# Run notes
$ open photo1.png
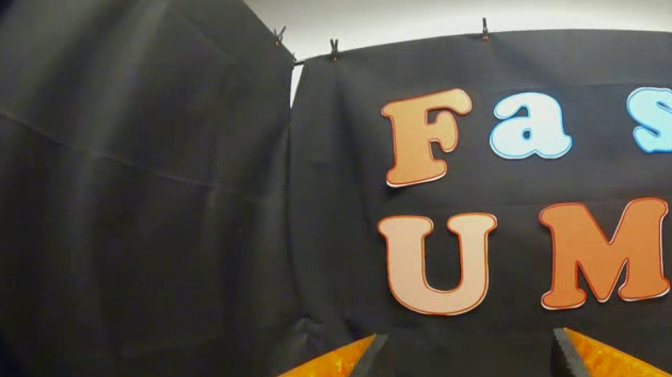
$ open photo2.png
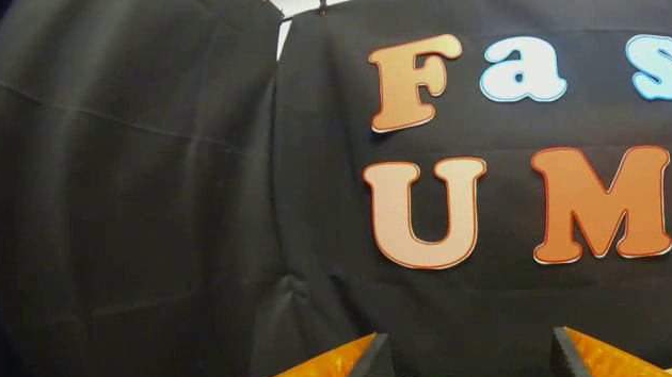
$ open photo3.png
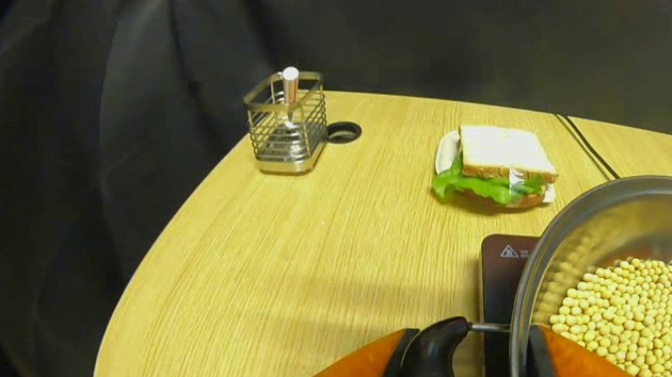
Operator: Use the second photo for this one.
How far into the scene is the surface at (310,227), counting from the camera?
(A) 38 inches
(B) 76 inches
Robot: (A)
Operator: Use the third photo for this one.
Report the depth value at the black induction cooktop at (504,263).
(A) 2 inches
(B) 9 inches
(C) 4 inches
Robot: (B)
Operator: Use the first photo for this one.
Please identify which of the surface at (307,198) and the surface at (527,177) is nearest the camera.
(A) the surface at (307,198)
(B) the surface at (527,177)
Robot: (B)
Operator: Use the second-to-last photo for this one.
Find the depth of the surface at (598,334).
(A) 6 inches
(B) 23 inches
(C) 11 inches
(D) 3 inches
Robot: (B)
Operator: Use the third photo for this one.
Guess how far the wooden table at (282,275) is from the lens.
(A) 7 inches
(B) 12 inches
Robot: (B)
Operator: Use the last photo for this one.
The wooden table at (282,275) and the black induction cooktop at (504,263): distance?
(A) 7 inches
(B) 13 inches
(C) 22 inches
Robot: (A)
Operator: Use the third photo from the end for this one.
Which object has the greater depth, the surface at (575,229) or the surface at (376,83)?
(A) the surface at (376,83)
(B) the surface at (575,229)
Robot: (A)
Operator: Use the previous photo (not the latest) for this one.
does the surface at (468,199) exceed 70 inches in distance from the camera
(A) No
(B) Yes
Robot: (A)
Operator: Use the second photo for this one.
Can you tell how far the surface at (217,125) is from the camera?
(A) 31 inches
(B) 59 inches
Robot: (A)
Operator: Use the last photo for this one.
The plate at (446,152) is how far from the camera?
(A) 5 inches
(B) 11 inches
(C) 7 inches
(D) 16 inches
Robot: (D)
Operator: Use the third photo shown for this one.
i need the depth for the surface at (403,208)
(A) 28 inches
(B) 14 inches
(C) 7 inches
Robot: (B)
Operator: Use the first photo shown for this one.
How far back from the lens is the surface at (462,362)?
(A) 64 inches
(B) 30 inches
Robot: (B)
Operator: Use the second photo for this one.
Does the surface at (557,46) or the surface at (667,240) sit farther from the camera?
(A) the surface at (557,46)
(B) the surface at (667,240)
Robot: (A)
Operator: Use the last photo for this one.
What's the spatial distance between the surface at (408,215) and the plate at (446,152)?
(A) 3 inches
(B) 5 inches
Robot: (B)
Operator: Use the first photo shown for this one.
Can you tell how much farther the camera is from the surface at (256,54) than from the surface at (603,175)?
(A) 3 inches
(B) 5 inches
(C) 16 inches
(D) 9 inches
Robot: (D)
